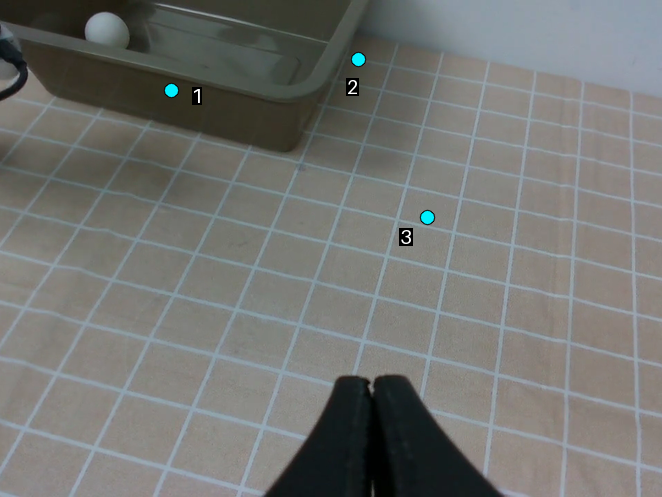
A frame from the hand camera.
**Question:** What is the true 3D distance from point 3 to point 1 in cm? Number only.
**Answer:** 23.5

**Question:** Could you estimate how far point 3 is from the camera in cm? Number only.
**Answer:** 52.2

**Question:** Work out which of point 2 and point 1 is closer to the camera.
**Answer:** point 1

